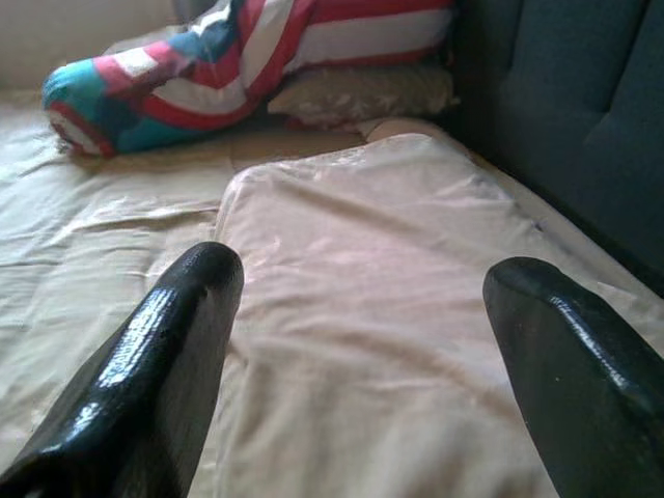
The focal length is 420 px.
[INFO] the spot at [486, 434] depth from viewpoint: 26.7 cm
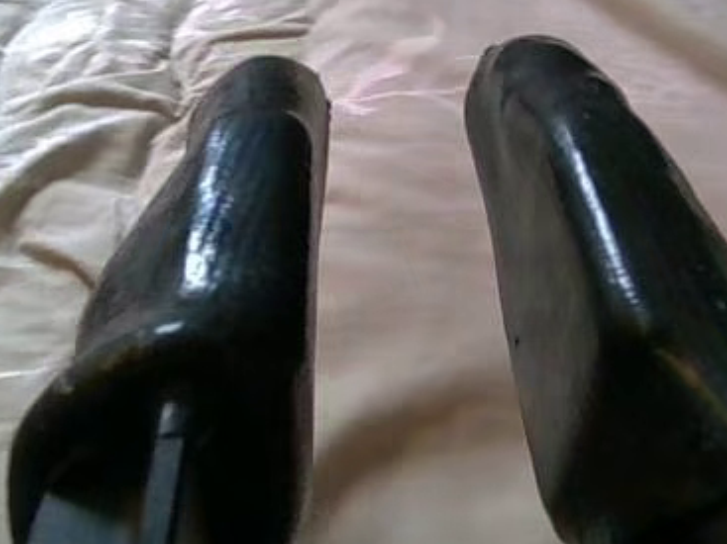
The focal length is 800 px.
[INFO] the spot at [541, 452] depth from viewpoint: 8.6 cm
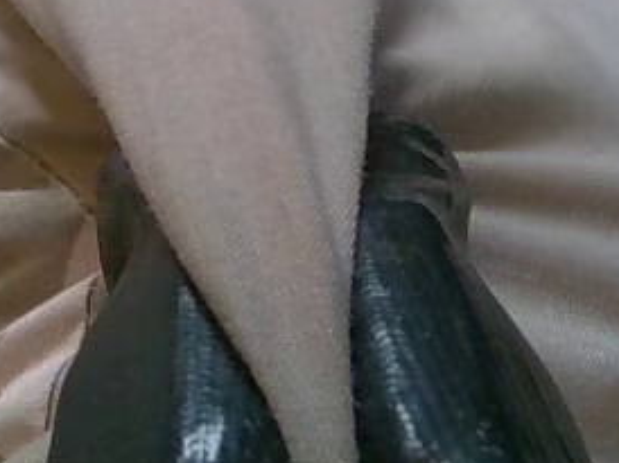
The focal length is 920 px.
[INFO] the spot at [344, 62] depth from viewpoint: 8.1 cm
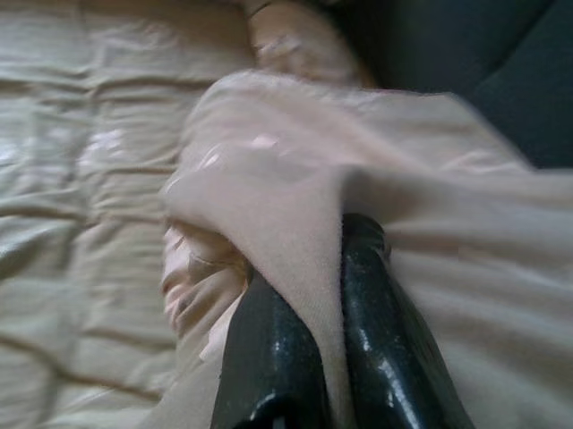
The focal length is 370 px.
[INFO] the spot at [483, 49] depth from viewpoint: 47.6 cm
